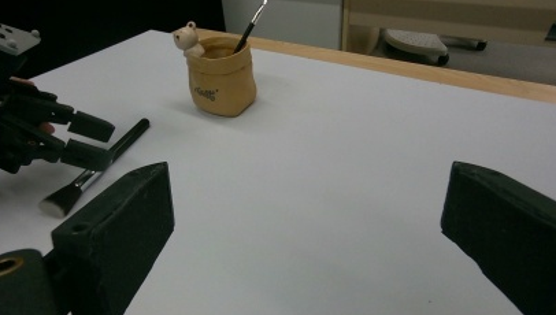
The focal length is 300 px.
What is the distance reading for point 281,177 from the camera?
0.286 metres

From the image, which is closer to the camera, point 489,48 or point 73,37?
point 73,37

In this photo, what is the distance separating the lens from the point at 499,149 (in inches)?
11.50

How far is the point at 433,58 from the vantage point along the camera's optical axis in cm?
177.0

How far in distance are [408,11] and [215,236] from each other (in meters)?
1.449

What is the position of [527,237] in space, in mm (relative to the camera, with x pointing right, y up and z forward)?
(55, -18, 65)

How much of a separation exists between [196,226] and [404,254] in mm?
165

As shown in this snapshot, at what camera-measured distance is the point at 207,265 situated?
22.3cm

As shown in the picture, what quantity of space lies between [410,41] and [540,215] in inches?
77.97

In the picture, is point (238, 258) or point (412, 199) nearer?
point (238, 258)

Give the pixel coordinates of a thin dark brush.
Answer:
(255, 21)

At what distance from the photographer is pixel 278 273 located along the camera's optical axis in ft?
0.701

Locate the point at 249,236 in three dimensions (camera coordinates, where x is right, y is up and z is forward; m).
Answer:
(-0.022, -0.063, 0.239)

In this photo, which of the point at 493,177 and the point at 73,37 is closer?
the point at 493,177

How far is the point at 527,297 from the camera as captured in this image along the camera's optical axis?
67 mm

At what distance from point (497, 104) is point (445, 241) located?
0.741 ft

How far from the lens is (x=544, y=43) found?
112.4 centimetres

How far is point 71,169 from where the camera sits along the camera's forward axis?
0.319 m
